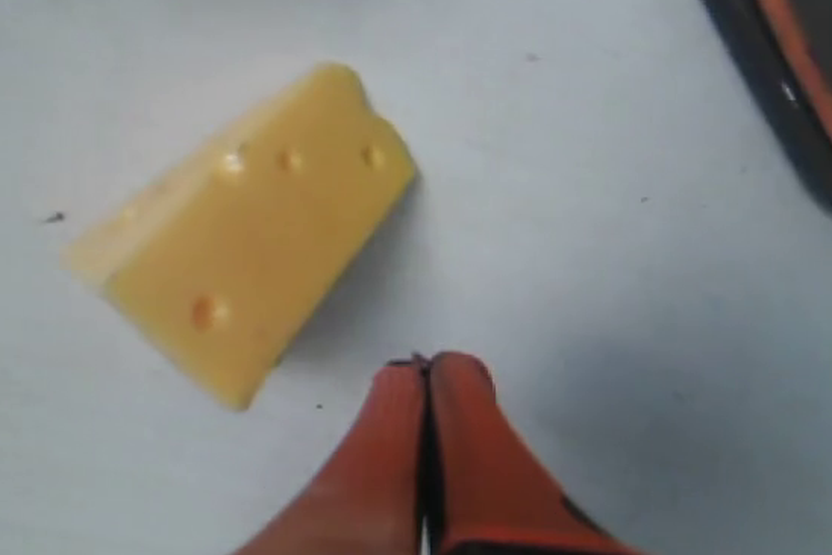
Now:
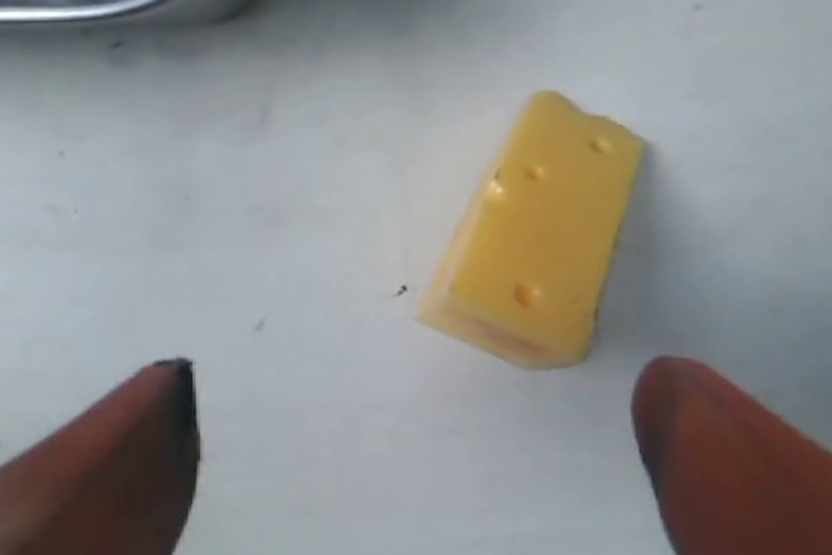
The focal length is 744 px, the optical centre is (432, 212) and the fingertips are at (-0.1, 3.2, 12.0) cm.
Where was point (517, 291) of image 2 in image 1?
[198, 304]
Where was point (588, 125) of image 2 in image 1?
[370, 127]
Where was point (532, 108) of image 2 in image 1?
[318, 80]
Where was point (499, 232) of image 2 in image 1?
[211, 219]
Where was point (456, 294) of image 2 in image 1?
[115, 288]
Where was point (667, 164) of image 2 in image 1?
[427, 203]
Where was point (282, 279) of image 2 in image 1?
out of view
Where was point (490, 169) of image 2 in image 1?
[235, 131]
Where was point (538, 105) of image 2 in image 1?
[327, 79]
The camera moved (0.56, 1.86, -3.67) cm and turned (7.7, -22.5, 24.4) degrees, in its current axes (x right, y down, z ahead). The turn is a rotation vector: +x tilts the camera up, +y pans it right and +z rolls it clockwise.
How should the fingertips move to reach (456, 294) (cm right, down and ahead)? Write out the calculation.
In image 1: (115, 288)
Lens distortion: small
With the camera's turn undone = (115, 288) rotated by (-7.7, 22.5, -24.4) degrees = (489, 440)
Parallax in y = 440 − 294 = 146 px
Pixels from centre = 440 − 212 = 228 px
Depth = (focal length × move down − pixels from centre × move ahead) ÷ parallax = (744 × 1.86 − 228 × (-3.67)) ÷ 146 = (1383.84 − (-836.76)) ÷ 146 = 2220.6 ÷ 146 = 15.2 cm
Right of the camera = (x − centre x) × depth ÷ focal length = (456 − 432) × 15.2 ÷ 744 = 0.5 cm
Down from the camera = (y − centre y) × depth ÷ focal length = (294 − 212) × 15.2 ÷ 744 = 1.7 cm
Offset = (right, down, depth) − fingertips = (0.5, 1.7, 15.2) − (-0.1, 3.2, 12.0) = (0.6, -1.5, 3.2) cm
Between the fingers? no
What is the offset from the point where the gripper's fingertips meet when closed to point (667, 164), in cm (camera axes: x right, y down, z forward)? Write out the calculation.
In image 1: (427, 203)
Lens distortion: small
With the camera's turn undone = (427, 203) rotated by (-7.7, 22.5, -24.4) degrees = (745, 242)
Parallax in x = 745 − 667 = 78 px
Pixels from centre = 745 − 432 = 313 px
Depth = (focal length × move right − pixels from centre × move ahead) ÷ parallax = (744 × 0.56 − 313 × (-3.67)) ÷ 78 = (416.64 − (-1148.71)) ÷ 78 = 1565.35 ÷ 78 = 20.1 cm
Right of the camera = (x − centre x) × depth ÷ focal length = (667 − 432) × 20.1 ÷ 744 = 6.3 cm
Down from the camera = (y − centre y) × depth ÷ focal length = (164 − 212) × 20.1 ÷ 744 = -1.3 cm
Offset = (right, down, depth) − fingertips = (6.3, -1.3, 20.1) − (-0.1, 3.2, 12.0) = (6.4, -4.5, 8.1) cm
Between the fingers? no
